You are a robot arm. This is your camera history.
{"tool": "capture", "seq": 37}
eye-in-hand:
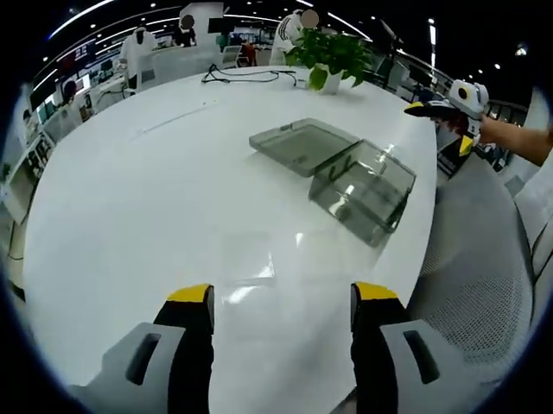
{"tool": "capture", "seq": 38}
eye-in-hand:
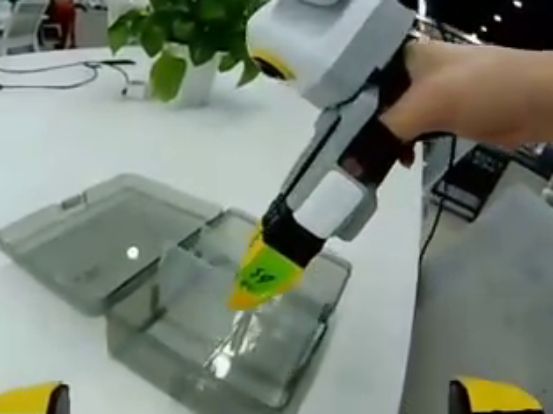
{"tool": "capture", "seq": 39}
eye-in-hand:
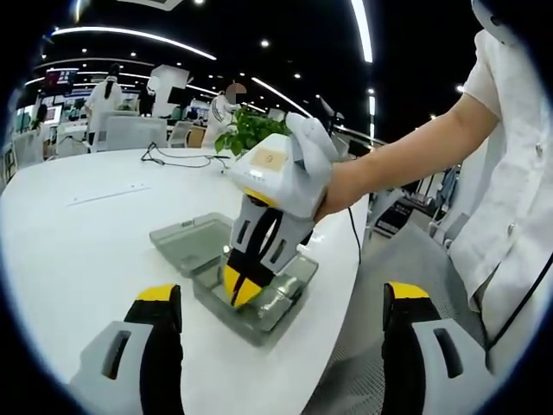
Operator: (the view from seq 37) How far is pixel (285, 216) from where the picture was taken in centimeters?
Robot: 21.5cm
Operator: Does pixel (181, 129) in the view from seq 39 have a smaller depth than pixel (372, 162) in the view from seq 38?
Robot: No
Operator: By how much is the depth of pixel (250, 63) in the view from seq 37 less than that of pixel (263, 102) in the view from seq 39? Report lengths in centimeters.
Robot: 158.9cm
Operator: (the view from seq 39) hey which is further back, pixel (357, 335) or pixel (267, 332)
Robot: Pixel (357, 335)
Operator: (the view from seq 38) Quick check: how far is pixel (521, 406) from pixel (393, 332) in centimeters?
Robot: 23.7cm
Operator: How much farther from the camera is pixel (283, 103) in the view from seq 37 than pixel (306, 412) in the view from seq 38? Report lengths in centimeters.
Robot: 24.8cm
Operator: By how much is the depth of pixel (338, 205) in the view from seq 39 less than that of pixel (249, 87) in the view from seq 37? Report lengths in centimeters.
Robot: 37.2cm
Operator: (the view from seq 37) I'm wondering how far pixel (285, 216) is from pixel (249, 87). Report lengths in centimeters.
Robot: 58.2cm
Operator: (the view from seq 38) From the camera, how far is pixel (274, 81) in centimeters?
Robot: 133.9cm
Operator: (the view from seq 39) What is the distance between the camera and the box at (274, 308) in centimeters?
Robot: 22.7cm
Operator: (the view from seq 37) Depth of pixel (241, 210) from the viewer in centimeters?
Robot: 21.2cm
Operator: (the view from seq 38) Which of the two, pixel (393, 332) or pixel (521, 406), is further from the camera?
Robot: Pixel (393, 332)
